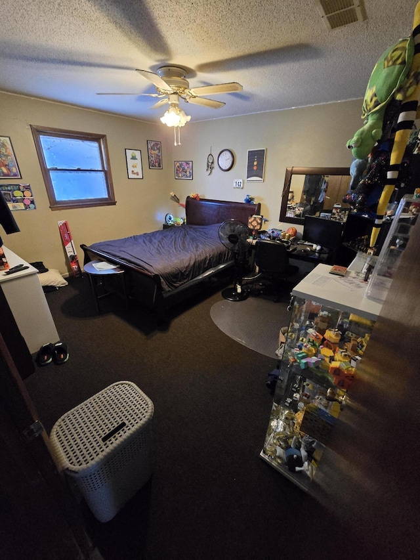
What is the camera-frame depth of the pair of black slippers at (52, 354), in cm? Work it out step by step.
Edges: (35, 356), (68, 352)
Actual span parallel to the image plane ≈ 31.1 cm
Span in pixels = sqrt((68 - 35)^2 + (356 - 352)^2) = 33 px
Focal length ≈ 220 px
Depth = focal length * actual span / span in pixels = 220 * 31.1 / 33 = 207.3 cm
